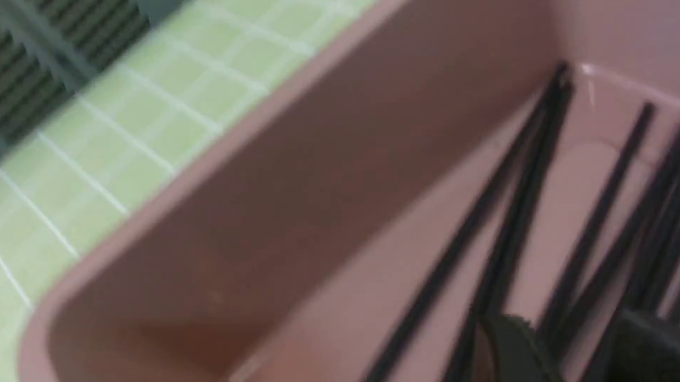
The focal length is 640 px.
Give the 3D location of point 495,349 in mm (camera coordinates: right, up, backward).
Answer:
(25, -26, -106)

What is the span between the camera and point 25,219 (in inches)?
16.90

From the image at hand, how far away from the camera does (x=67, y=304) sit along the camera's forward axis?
244mm

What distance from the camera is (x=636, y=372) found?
0.107m

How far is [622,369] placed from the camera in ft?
0.365

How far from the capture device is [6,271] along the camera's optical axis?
1.315 ft

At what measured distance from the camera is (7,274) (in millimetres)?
399

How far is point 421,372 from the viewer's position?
10.00 inches

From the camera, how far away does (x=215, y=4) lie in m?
0.512

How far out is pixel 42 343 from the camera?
0.234 meters
